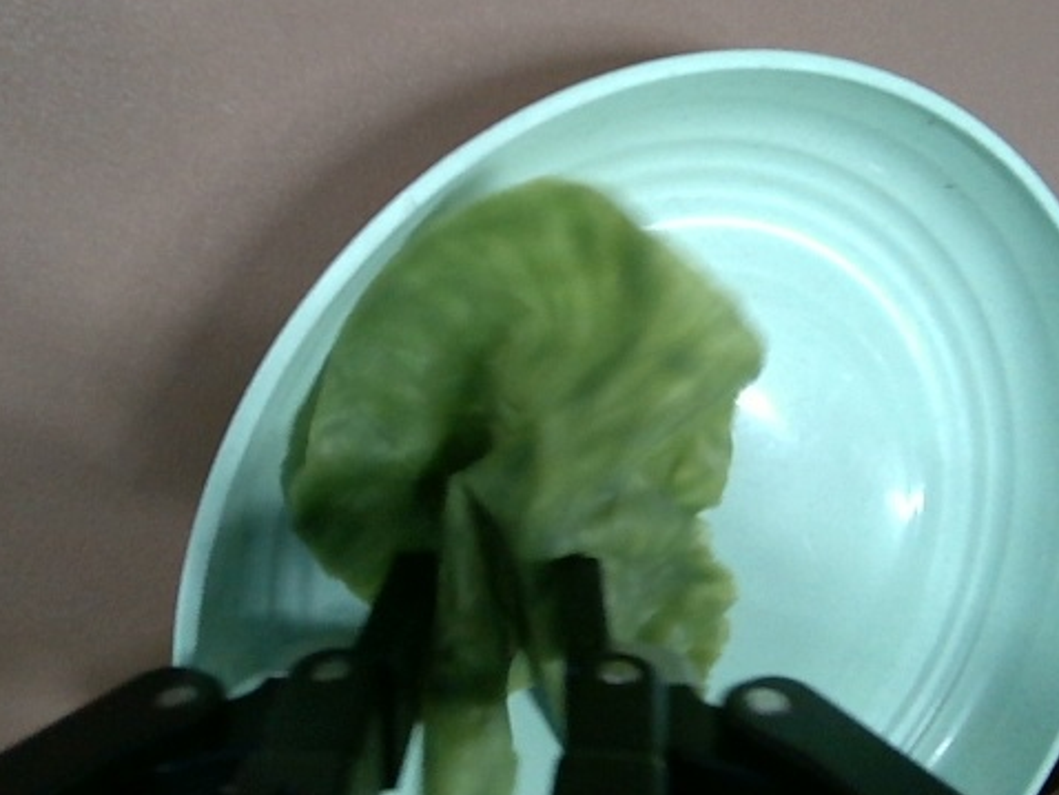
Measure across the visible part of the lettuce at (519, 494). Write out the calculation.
True size ≈ 7.9 cm
Opposite edges: (330, 573), (735, 405)
Size in the image = √((735 - 330)² + (573 - 405)²) = 438 px
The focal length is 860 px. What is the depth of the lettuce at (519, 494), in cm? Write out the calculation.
Distance = focal length · true size / size in the image = 860 · 7.9 / 438 = 15.5 cm
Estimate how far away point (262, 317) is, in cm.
14.6
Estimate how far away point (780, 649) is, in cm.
18.9
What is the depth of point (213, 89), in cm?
13.8
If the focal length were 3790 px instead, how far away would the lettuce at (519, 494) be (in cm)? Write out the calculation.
Distance = focal length · true size / size in the image = 3790 · 7.9 / 438 = 68.4 cm
